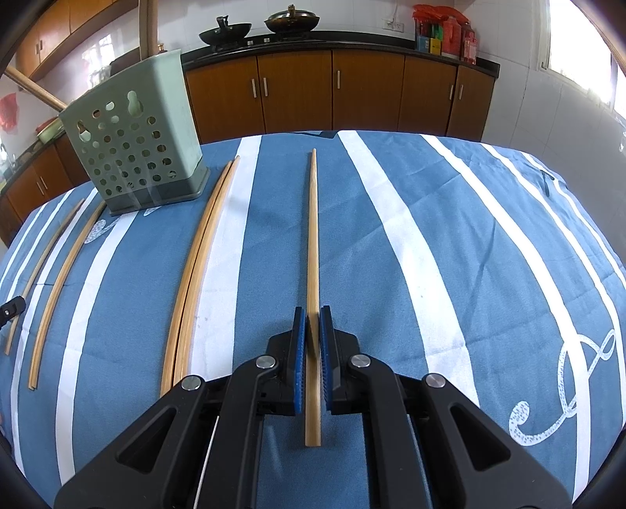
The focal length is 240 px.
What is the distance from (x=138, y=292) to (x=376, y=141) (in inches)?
12.16

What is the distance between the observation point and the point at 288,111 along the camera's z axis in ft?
3.739

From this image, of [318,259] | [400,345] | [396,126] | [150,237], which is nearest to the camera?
[400,345]

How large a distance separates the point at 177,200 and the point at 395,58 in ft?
4.516

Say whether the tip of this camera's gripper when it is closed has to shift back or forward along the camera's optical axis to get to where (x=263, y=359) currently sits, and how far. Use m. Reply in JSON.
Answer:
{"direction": "back", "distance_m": 0.050}

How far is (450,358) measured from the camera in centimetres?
10.9

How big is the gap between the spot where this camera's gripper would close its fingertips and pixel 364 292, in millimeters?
35

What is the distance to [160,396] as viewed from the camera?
0.315ft

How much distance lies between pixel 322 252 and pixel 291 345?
0.083 meters

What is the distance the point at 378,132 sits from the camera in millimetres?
306

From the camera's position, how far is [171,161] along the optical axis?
0.587 ft

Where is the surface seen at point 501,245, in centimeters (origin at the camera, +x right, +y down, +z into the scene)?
(16.4, -0.8, 16.4)

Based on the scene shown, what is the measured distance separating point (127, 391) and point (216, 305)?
0.280ft

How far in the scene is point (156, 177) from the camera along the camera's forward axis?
187 millimetres

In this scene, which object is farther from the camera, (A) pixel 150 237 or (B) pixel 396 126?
(B) pixel 396 126

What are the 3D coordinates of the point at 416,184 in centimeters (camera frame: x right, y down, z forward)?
(10.2, -6.9, 21.8)

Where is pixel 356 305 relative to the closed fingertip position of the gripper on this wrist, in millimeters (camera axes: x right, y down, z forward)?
(24, -7, 6)

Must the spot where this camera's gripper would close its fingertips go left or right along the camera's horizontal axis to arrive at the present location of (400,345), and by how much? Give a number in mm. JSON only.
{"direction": "right", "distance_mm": 46}

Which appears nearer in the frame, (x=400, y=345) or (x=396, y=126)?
(x=400, y=345)

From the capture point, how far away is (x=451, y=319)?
12.5 centimetres

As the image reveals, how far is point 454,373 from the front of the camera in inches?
4.07

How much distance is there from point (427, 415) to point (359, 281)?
3.79 inches

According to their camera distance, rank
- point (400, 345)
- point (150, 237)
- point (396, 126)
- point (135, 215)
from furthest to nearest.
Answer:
point (396, 126) > point (135, 215) > point (150, 237) > point (400, 345)

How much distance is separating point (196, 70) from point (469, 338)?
1.404 m

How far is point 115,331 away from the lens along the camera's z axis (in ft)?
0.396

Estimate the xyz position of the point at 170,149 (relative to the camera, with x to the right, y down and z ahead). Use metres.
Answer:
(-0.124, -0.091, 0.169)

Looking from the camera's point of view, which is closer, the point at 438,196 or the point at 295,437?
the point at 295,437
